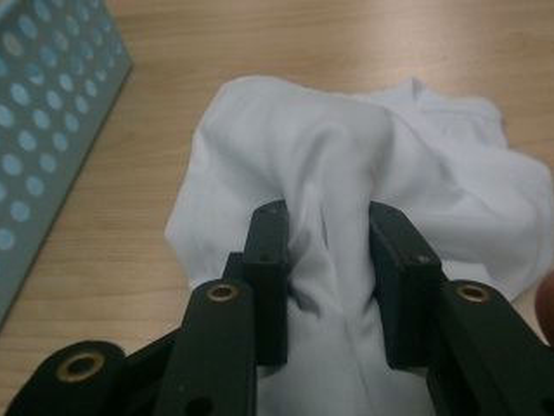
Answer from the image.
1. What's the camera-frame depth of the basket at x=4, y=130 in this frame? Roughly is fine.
Around 17 cm.
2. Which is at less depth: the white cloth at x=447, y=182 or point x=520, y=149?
The white cloth at x=447, y=182.
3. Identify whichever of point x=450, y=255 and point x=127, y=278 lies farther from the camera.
Point x=127, y=278.
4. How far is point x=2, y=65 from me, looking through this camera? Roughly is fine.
Around 17 cm.
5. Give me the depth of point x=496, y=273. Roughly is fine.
Around 11 cm.
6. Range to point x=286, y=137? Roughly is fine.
Around 12 cm.
